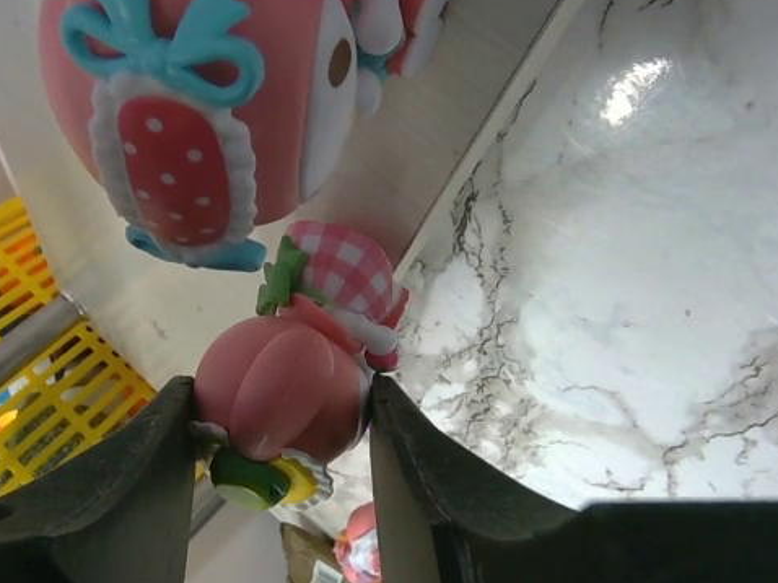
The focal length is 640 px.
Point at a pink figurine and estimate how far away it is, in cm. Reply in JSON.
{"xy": [284, 378], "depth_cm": 12.2}
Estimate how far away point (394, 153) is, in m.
0.125
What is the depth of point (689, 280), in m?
0.176
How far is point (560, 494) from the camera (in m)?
0.303
